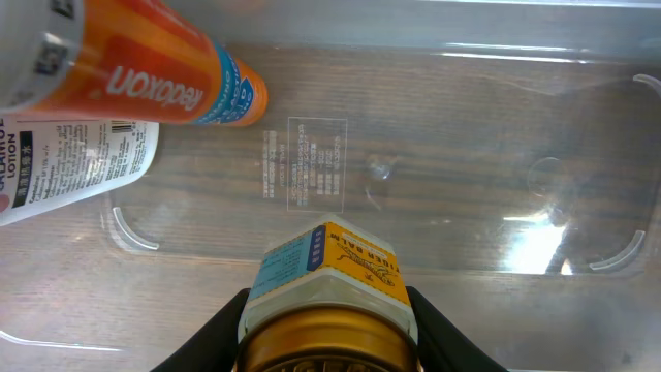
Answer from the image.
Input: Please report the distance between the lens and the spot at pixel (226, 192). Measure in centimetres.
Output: About 17.8 cm.
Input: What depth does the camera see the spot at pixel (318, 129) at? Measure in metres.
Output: About 0.170 m.
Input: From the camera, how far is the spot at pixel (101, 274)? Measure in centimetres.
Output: About 19.1 cm.
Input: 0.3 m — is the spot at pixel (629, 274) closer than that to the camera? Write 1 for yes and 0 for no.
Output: 1
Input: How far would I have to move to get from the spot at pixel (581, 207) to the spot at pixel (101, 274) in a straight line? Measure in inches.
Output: About 10.5 in.
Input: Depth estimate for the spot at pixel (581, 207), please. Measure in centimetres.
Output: About 17.5 cm.
